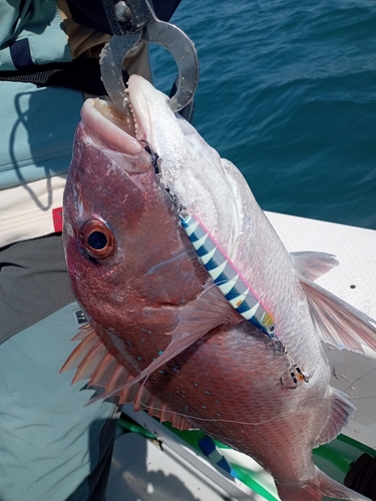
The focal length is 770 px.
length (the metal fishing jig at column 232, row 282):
5.6 in
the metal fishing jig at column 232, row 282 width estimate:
0.6 in
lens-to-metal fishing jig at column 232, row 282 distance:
17.4 in
